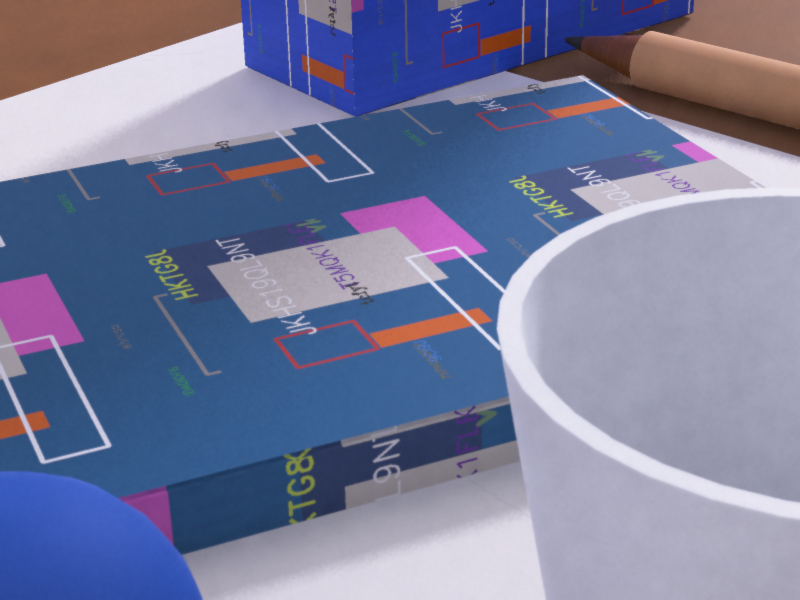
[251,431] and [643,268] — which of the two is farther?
[251,431]

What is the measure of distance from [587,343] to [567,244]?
0.64 inches

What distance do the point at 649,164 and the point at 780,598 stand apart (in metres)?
0.25

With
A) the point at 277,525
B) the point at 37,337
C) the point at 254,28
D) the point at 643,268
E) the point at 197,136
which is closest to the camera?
the point at 643,268

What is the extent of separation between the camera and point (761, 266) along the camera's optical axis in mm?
244

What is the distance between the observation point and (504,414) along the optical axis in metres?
0.31

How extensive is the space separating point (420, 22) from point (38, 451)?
0.23 meters

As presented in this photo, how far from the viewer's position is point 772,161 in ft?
1.48

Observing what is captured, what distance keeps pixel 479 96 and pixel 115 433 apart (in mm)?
192

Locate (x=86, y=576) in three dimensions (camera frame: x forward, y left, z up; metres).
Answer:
(0.206, 0.041, -0.036)

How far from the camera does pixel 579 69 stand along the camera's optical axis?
52.3 centimetres

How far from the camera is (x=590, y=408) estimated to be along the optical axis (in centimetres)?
23.7

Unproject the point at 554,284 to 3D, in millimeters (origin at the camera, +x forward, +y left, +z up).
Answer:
(225, -22, 2)

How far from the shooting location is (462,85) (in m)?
0.51

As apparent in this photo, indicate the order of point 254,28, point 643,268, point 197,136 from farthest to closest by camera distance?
point 254,28
point 197,136
point 643,268

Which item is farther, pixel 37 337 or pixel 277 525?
pixel 37 337

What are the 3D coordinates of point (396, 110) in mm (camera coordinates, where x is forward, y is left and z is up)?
(449, 1, 54)

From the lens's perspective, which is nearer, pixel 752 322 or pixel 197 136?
pixel 752 322

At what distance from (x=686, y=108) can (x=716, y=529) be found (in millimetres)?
332

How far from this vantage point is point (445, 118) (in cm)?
44.3

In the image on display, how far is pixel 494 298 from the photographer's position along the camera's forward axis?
0.35 m

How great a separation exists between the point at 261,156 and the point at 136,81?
0.11 m

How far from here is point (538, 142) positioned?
0.43m
